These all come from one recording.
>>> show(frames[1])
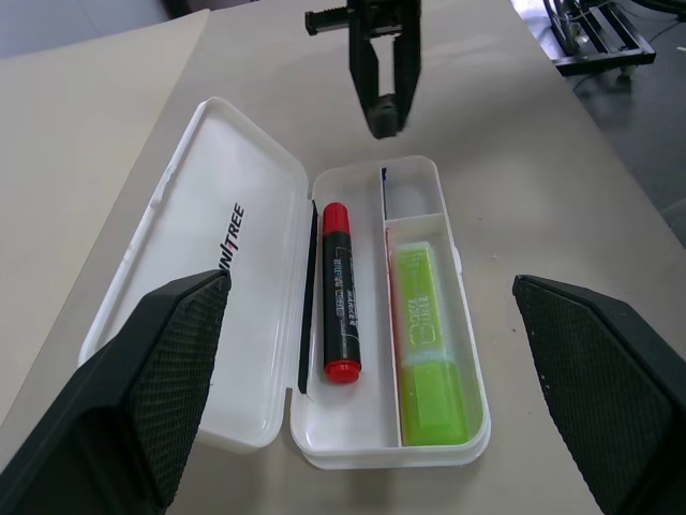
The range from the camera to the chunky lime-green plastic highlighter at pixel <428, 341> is 0.214 metres.
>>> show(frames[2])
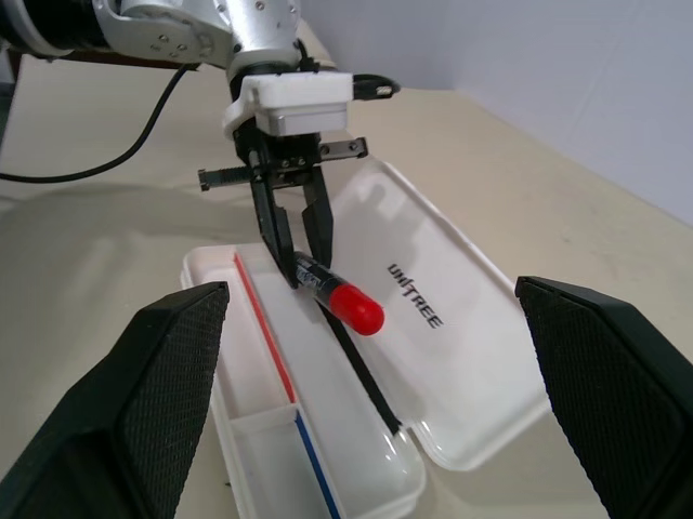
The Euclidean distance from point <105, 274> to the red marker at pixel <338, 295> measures 0.185 metres.
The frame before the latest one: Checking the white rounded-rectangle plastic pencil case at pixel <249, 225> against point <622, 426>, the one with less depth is point <622, 426>.
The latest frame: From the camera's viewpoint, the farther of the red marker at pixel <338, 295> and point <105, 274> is point <105, 274>.
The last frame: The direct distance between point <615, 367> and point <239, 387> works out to 0.211 metres.
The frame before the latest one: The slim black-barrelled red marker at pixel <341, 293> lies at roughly 0.241 metres from the camera.
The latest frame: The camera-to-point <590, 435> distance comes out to 0.073 metres.
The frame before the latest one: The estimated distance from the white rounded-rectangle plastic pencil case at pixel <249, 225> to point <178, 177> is 0.049 metres.
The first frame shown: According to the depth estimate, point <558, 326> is 0.083 metres from the camera.
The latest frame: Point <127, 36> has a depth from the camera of 0.262 metres.
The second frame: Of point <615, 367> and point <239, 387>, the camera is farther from point <239, 387>.
